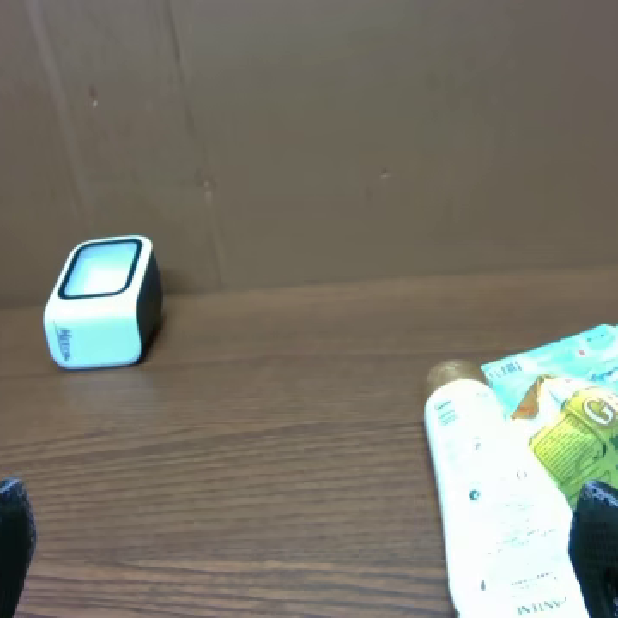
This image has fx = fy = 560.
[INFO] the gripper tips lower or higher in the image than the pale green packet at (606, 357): Lower
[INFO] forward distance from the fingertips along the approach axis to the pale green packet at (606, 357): 27 cm
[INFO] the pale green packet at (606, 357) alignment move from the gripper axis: Right: 22 cm; down: 13 cm
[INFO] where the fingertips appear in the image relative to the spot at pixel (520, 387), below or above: Below
